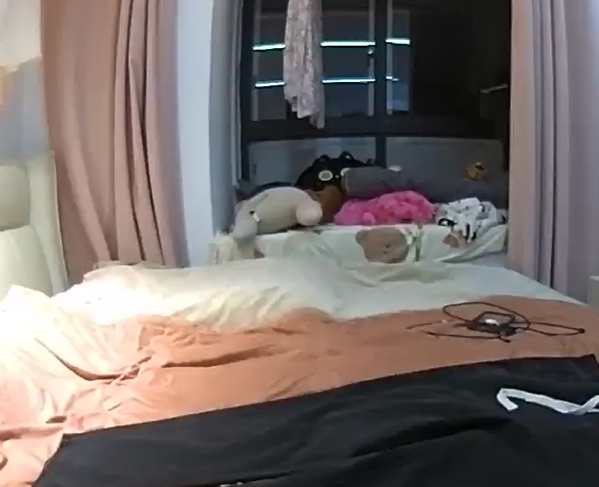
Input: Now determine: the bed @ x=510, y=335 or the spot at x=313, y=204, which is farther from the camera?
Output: The spot at x=313, y=204, by depth.
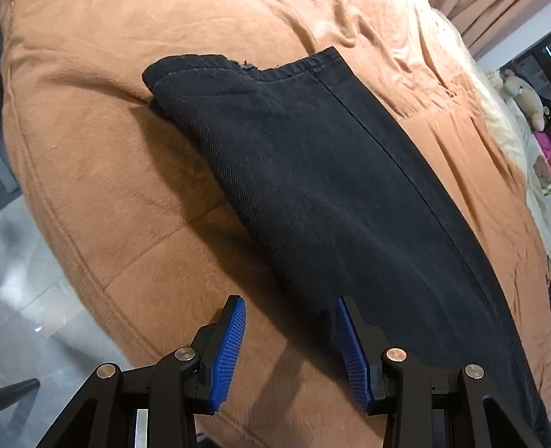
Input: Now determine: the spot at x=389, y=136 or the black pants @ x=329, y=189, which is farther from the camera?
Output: The spot at x=389, y=136, by depth.
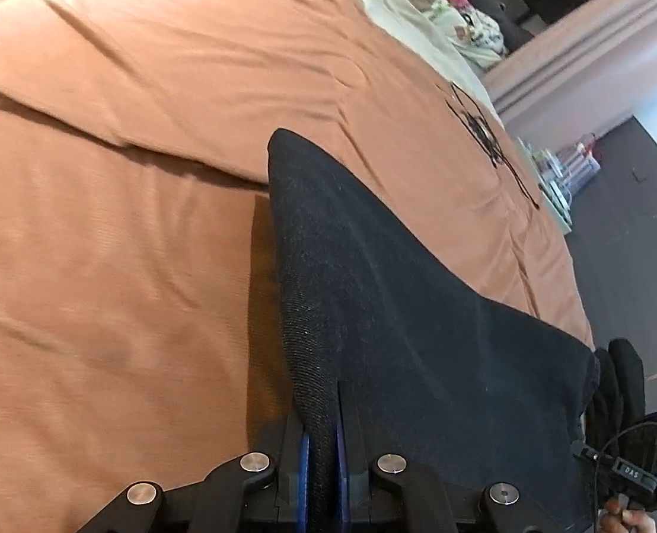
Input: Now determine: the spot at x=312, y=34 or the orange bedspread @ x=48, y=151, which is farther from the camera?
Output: The spot at x=312, y=34, by depth.
